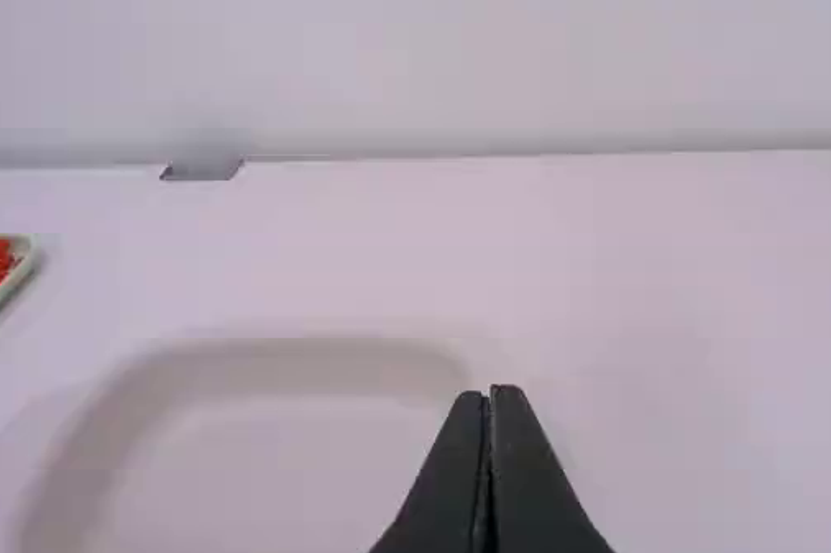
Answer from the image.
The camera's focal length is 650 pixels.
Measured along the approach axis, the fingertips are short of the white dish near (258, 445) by 156 mm.
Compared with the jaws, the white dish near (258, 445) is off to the left.
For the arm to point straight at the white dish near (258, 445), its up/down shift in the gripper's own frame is 177 mm down.
